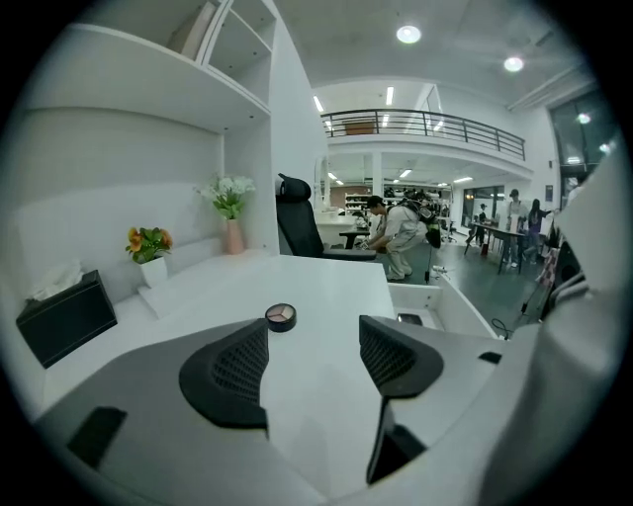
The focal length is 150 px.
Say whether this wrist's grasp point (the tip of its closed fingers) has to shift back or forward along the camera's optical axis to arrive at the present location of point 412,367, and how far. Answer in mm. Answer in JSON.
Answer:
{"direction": "back", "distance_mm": 67}

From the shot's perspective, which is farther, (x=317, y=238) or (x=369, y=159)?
(x=369, y=159)

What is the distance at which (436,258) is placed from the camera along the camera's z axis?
2.52 metres

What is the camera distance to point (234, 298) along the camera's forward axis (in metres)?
0.27

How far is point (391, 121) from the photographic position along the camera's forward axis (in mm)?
3098

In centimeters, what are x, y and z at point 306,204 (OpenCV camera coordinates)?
(-6.8, -35.5, 114.3)

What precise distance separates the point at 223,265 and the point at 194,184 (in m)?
0.31

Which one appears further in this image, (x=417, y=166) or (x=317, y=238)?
(x=417, y=166)

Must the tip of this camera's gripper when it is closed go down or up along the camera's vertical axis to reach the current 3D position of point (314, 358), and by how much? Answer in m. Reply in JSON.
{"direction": "down", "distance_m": 0.081}

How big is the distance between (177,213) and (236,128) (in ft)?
1.25

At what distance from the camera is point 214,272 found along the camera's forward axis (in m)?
0.38

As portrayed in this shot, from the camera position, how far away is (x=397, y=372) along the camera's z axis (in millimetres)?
51

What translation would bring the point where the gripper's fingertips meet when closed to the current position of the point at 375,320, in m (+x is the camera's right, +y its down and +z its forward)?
(0.027, -0.011, -0.032)

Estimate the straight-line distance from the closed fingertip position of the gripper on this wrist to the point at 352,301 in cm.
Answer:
17.6

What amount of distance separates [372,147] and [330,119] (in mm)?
1508

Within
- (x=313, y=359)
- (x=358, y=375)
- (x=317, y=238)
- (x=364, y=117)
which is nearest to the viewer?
(x=358, y=375)

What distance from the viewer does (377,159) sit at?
341.7 cm

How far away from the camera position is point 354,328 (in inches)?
8.00

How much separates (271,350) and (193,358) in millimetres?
157

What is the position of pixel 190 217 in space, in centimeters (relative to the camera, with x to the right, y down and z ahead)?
(-43.1, -10.8, 42.2)

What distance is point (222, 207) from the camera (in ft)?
1.45

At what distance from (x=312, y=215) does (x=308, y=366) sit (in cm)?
111.8

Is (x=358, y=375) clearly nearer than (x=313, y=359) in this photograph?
Yes

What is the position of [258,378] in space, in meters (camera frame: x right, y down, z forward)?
(-0.035, 0.082, 0.073)

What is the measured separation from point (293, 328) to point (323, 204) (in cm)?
186.4

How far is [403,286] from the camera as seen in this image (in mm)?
402

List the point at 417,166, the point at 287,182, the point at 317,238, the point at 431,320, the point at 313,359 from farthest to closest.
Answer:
the point at 417,166 > the point at 317,238 > the point at 287,182 > the point at 431,320 > the point at 313,359
